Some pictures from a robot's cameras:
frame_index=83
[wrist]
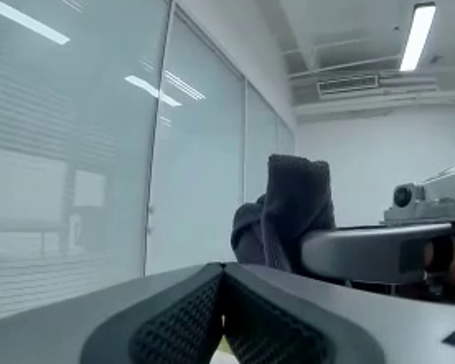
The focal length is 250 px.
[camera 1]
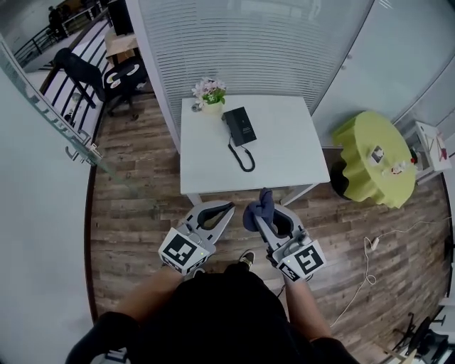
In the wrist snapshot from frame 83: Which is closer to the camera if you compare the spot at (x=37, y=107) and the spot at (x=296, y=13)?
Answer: the spot at (x=37, y=107)
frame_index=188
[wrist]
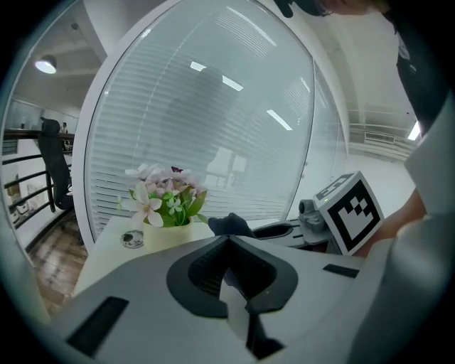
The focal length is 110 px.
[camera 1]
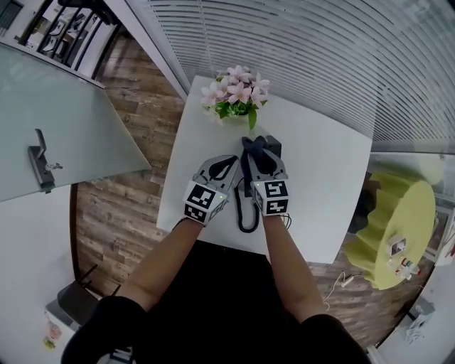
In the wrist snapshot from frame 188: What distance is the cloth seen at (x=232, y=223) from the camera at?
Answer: 14 cm
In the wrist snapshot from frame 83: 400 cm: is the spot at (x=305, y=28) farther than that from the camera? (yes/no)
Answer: no
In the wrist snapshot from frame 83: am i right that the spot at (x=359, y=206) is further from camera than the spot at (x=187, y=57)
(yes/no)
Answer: yes
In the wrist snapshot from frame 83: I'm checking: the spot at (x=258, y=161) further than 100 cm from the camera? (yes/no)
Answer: yes
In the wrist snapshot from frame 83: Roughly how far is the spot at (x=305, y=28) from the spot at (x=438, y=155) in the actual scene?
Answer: 258 cm
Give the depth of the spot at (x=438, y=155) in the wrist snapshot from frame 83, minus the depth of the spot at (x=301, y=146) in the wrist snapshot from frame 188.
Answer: 233 cm
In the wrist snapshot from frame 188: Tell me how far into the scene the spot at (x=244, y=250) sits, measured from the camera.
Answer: 8 cm
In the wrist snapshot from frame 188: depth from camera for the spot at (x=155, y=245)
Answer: 19 cm
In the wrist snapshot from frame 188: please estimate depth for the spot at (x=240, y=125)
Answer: 39 cm
